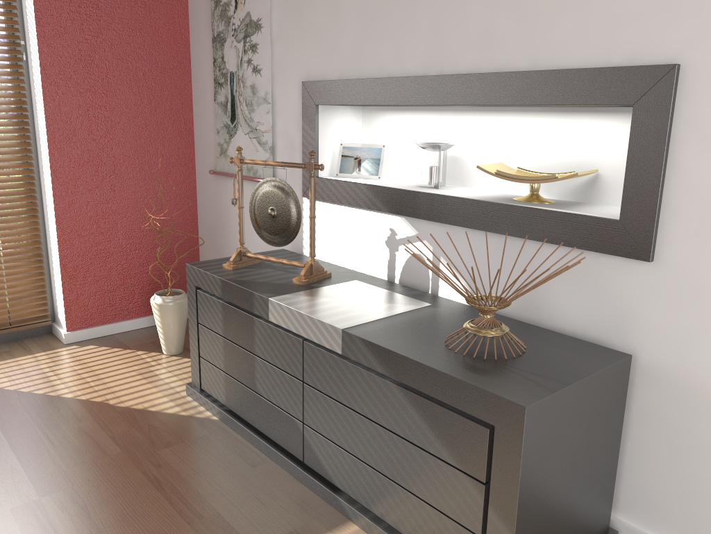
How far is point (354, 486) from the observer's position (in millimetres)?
1919

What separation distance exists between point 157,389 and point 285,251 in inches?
33.7

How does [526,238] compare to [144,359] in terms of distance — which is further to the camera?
[144,359]

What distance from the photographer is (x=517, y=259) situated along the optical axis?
1.82 meters

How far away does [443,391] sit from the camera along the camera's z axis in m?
1.56

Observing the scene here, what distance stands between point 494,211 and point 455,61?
528 mm

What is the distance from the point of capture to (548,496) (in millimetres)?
1527

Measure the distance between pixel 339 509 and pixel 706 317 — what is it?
1.21 m

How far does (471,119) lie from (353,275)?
76 cm

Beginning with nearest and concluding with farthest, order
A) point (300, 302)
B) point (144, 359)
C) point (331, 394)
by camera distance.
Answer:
point (331, 394)
point (300, 302)
point (144, 359)

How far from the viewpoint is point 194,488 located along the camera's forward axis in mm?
2079

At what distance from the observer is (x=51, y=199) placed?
3.18 meters

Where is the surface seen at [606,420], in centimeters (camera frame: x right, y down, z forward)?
(68, 41, 166)

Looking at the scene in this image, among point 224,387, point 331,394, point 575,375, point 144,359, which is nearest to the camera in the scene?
point 575,375

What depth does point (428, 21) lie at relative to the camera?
215cm

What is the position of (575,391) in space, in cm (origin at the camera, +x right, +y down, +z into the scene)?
(54, 30, 151)

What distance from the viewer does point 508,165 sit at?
2.28m

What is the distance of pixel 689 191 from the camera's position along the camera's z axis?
1576 millimetres

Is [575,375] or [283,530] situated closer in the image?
[575,375]

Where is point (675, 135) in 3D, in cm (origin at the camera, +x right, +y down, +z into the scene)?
(82, -34, 158)

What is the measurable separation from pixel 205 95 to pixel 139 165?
533 mm

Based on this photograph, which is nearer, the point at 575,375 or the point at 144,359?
the point at 575,375

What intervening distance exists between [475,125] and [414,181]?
39 centimetres
